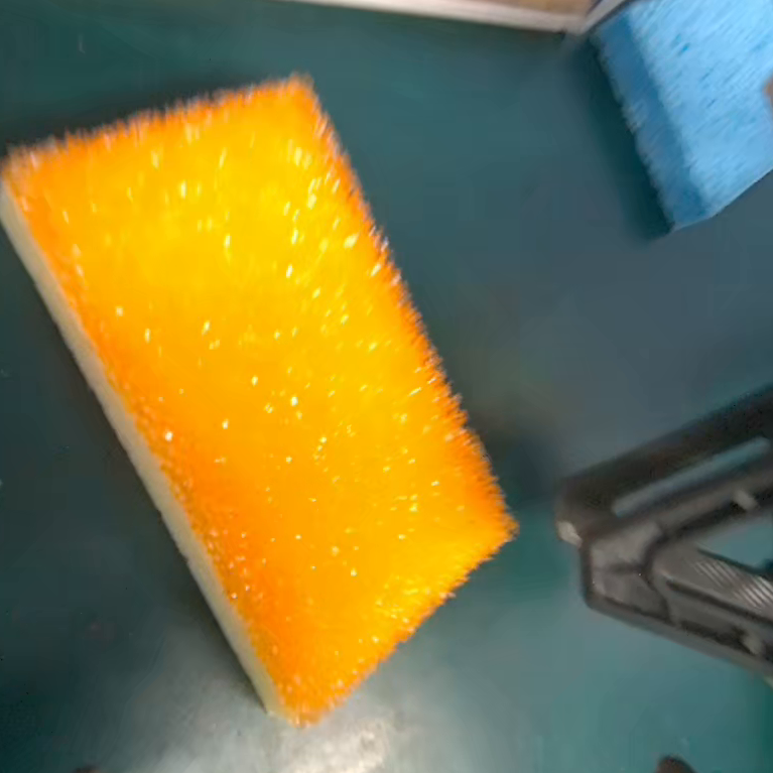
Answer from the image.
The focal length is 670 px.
<question>If the aim is to nudge the blue sponge at 696,44 so it ends up further from the orange sponge at 192,233, should the gripper contact the blue sponge at 696,44 on its right or left side from the camera's perspective?</question>
<answer>Left</answer>
<question>If this photo were flipped left-to-right, would the blue sponge at 696,44 be to the left or right of the orange sponge at 192,233?</question>
<answer>Left</answer>
<question>If the camera focused exactly on the blue sponge at 696,44, would the orange sponge at 192,233 be blurred because it lies behind the focus or in front of the focus?</question>
<answer>In front of the focus</answer>
